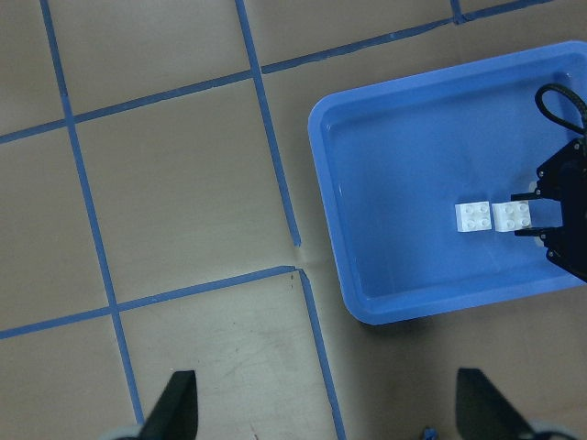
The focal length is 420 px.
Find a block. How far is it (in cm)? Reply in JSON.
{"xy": [473, 217], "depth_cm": 48.0}
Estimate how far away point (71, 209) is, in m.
0.532
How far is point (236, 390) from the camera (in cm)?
52.1
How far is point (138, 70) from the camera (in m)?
0.525
